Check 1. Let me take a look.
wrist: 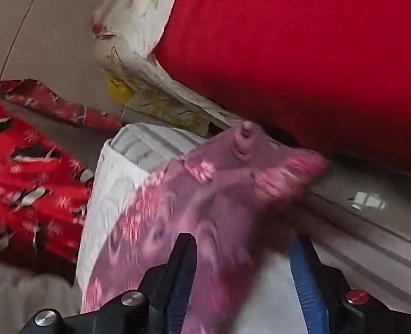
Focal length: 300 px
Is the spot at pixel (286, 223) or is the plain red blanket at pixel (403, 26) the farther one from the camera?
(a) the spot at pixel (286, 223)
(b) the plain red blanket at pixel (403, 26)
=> a
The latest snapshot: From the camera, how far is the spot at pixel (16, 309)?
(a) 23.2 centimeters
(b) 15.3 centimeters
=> a
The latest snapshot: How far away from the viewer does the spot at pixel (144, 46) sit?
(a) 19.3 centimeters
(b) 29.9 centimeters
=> b
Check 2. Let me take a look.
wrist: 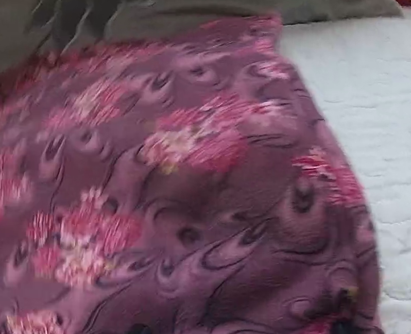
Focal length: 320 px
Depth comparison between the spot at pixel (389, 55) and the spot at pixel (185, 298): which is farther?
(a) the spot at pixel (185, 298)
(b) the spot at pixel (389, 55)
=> b
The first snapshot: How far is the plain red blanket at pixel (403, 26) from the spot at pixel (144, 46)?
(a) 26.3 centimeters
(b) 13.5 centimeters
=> a
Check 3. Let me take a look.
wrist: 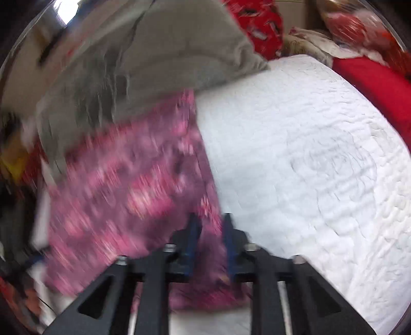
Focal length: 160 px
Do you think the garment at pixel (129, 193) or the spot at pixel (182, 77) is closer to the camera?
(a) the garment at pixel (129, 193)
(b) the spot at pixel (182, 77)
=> a
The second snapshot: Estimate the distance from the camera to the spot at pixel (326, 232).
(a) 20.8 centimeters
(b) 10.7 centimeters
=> b
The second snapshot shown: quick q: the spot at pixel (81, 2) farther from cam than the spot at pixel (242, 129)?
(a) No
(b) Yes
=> b
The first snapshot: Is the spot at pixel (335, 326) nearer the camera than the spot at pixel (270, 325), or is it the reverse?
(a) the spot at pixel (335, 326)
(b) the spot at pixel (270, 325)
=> a
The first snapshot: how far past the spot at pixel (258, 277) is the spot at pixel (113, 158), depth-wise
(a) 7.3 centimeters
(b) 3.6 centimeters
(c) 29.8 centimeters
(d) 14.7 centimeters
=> d
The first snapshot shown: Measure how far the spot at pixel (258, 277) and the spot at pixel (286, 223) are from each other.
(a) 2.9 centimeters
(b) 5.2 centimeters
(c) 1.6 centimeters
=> a
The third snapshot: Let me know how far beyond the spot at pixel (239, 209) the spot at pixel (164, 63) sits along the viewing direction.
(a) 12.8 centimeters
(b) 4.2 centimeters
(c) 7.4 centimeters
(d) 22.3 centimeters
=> c
